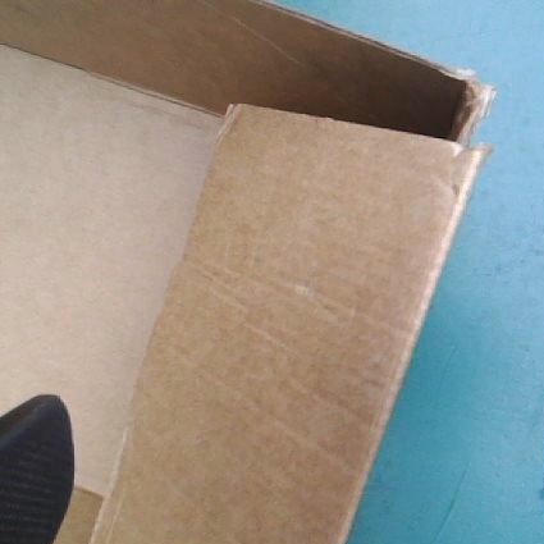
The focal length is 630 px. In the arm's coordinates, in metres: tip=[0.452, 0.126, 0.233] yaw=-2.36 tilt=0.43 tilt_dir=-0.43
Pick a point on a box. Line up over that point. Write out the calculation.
Box: pixel (181, 210)
Where the gripper would land: (335, 408)
Gap right in the image ≈ -0.081 m
Gap up in the image ≈ 0.066 m
Image right, in the arm's axes = (cos(yaw), sin(yaw)) = (cos(-2.36), sin(-2.36)) = (-0.710, -0.704)
Image up, in the arm's axes = (-sin(yaw), cos(yaw)) = (0.704, -0.710)
Move = gap right × image right + gap up × image up = -0.081 × (-0.710, -0.704) + 0.066 × (0.704, -0.710) = (0.104, 0.010) m
Target = tip + move = (0.452, 0.126) + (0.104, 0.010) = (0.556, 0.136) m
Length of the move = √(0.104² + 0.010²) = 0.104 m
Already lined up (within 0.02 m)? 0.104 ≥ 0.02, so no
